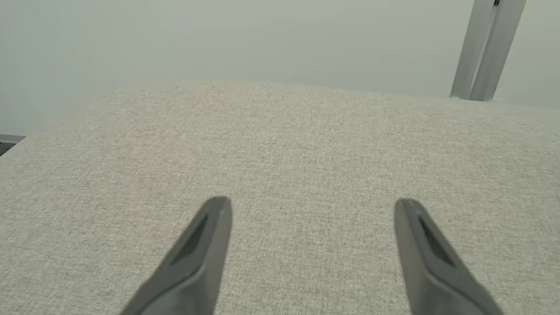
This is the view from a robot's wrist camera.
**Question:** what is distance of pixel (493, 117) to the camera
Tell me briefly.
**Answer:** Approximately 37.5 centimetres.

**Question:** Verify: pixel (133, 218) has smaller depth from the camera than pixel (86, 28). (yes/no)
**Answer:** yes

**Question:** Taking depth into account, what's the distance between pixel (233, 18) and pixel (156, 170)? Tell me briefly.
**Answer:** Best guess: 48.5 centimetres.

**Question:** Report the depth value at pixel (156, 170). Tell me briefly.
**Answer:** 30.2 centimetres from the camera.

